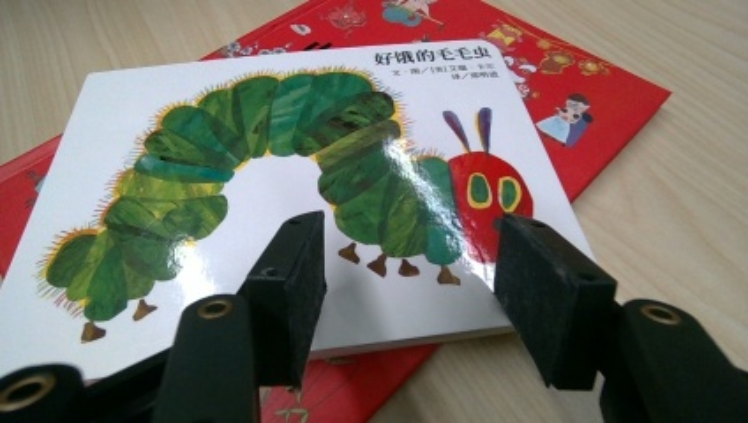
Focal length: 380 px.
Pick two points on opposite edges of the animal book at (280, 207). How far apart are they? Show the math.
Physical size: about 17.0 cm
Edges: (26, 230), (557, 182)
Size in the image = sqrt((557 - 26)^2 + (230 - 182)^2) = 533 px
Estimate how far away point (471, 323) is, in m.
0.093
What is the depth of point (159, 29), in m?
0.220
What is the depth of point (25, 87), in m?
0.195
